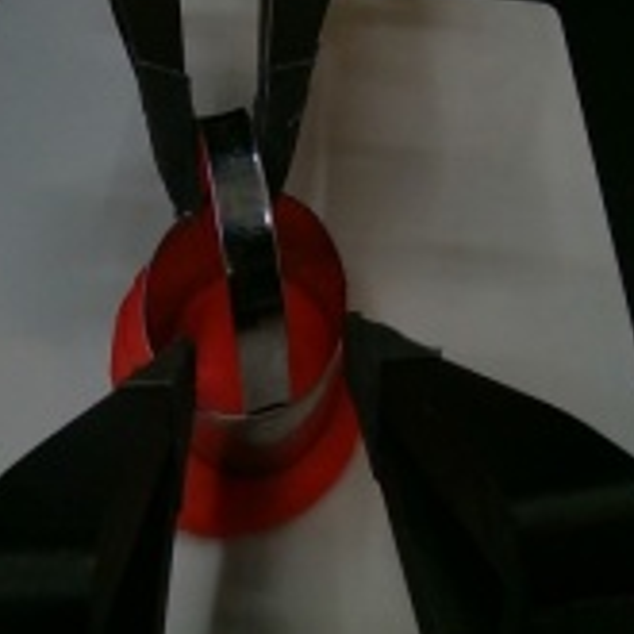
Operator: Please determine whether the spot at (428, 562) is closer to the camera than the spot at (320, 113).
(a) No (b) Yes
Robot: b
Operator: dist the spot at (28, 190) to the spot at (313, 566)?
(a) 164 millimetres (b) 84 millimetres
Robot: a
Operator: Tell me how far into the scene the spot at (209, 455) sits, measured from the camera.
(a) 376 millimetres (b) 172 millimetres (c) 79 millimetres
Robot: b
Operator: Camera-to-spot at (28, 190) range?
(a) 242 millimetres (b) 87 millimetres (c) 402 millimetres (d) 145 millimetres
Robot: a
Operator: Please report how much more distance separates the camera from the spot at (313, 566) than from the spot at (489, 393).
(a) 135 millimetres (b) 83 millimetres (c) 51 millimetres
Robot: b
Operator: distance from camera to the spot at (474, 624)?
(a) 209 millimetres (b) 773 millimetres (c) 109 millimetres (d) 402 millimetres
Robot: c
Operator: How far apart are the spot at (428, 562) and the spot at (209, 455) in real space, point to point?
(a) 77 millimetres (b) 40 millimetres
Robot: a
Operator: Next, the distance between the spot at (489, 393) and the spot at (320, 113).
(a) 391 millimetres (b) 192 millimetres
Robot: b
